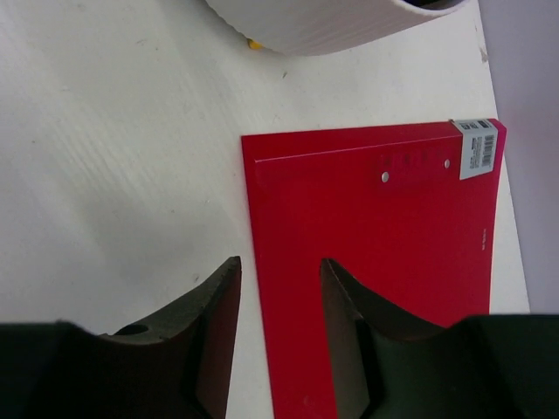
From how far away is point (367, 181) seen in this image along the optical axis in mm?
251

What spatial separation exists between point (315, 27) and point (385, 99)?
123 mm

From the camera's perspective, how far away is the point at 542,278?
0.46m

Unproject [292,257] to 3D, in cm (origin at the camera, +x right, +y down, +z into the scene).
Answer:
(0.5, 2.9, 22.0)

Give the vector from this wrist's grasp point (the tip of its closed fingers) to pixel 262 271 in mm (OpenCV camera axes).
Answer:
(-11, 12, 60)

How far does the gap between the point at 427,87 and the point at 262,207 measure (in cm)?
19.2

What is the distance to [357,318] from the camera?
8.0 centimetres

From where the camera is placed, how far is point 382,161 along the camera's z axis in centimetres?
25.8

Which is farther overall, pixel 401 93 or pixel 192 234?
pixel 401 93

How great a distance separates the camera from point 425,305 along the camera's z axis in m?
0.32

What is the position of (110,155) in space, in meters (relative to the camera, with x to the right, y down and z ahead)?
(-0.079, -0.026, 0.155)

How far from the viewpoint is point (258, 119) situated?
0.651ft

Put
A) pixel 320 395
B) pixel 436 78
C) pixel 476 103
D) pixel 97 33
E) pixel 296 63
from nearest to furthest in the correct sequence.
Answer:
pixel 97 33 < pixel 296 63 < pixel 320 395 < pixel 436 78 < pixel 476 103

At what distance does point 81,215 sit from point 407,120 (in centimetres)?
24.2

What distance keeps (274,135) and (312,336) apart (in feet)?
0.45

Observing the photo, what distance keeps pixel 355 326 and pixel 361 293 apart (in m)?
0.02

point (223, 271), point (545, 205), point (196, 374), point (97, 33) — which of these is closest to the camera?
point (196, 374)

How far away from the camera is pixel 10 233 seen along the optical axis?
0.14m

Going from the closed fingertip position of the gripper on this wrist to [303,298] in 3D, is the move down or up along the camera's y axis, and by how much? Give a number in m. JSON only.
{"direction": "down", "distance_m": 0.035}

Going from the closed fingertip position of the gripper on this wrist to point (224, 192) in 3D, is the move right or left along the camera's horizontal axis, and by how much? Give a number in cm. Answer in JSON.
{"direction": "left", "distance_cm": 3.1}

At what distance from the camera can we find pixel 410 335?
65 millimetres

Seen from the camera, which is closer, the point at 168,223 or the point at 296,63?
the point at 168,223

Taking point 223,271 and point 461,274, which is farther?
point 461,274

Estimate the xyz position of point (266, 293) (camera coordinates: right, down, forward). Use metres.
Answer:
(-0.010, 0.050, 0.212)

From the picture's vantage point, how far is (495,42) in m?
0.34

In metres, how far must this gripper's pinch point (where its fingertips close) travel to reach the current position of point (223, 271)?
0.03

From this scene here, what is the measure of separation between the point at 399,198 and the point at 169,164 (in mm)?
184
